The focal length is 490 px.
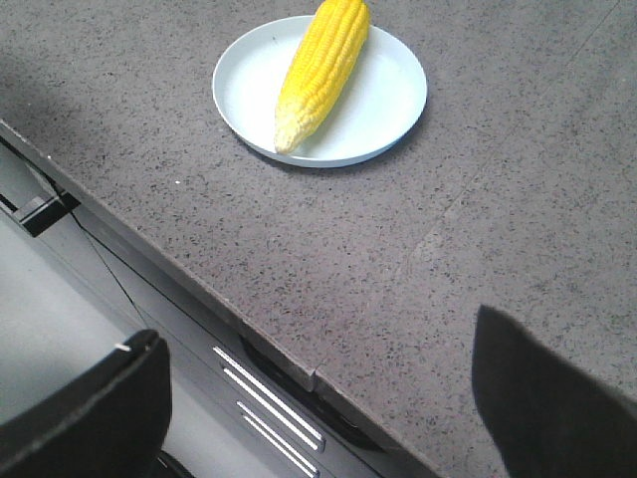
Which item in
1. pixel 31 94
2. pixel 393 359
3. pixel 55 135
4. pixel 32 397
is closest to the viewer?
pixel 393 359

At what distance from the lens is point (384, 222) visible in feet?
1.21

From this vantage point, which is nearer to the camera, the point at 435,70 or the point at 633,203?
the point at 633,203

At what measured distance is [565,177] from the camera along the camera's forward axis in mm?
395

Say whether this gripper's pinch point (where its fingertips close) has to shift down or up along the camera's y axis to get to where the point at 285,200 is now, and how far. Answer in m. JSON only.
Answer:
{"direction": "up", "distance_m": 0.053}

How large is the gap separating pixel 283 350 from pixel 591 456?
0.25 m

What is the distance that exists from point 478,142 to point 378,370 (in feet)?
0.71

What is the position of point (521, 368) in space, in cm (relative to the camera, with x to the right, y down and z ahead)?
(3.9, 2.7, 9.4)

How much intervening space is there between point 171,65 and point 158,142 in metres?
0.10

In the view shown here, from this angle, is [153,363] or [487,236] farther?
[487,236]

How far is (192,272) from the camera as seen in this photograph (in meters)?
0.34

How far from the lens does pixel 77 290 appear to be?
125.9cm

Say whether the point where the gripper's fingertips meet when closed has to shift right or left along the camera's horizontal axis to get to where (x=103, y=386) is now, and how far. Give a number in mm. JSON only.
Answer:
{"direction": "left", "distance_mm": 40}

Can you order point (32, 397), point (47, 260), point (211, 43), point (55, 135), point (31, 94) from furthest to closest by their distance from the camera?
point (47, 260) > point (32, 397) > point (211, 43) > point (31, 94) > point (55, 135)

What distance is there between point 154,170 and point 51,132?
9.9cm

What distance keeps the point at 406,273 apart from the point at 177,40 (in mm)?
322

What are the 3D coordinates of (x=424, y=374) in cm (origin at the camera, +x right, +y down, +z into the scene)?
(6.8, 9.1, 30.5)

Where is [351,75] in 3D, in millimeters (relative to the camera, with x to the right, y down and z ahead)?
(34, -140, 454)

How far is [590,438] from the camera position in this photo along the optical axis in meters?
0.07

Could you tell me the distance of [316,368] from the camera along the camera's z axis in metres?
0.30

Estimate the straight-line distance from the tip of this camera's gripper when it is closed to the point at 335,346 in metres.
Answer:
0.20

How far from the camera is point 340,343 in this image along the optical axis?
31.5 centimetres

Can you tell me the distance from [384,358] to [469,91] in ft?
0.88

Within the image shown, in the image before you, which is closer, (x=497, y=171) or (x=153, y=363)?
(x=153, y=363)

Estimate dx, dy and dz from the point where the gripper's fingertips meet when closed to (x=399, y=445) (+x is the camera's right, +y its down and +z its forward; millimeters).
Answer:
(46, 94, 169)

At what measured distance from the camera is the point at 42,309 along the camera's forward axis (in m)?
1.23

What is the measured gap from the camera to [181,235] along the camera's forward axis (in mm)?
356
